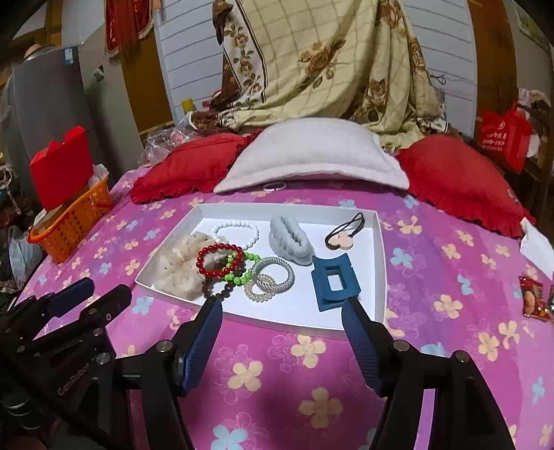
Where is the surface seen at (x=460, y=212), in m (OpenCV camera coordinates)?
(0.366, -0.034, 0.339)

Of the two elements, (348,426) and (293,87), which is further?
(293,87)

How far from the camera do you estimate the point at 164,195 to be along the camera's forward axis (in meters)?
0.561

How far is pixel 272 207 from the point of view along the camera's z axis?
0.390m

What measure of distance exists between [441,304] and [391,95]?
0.910m

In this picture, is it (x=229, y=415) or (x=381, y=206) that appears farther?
(x=381, y=206)

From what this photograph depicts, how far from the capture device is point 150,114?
117.2 centimetres

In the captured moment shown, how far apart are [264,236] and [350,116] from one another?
77.0 centimetres

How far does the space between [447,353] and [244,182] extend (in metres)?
0.480

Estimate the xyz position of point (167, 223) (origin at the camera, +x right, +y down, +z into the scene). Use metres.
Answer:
(-0.244, -0.006, 0.459)

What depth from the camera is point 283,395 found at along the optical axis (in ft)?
0.564

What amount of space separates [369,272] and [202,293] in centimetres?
22.8

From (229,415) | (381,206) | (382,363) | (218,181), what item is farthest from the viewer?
(218,181)

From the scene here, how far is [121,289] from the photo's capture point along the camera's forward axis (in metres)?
0.136

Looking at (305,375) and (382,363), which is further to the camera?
(305,375)

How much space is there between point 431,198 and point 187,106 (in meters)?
1.251

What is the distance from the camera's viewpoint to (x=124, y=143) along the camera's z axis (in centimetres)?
135.5

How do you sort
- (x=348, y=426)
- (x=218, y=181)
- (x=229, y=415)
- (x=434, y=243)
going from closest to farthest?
1. (x=348, y=426)
2. (x=229, y=415)
3. (x=434, y=243)
4. (x=218, y=181)

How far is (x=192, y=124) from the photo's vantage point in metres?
0.911

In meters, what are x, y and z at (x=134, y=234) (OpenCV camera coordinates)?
(-0.333, 0.016, 0.449)

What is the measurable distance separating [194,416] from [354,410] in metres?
0.160

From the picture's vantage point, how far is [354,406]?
0.151m

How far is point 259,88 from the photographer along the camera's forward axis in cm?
91.8
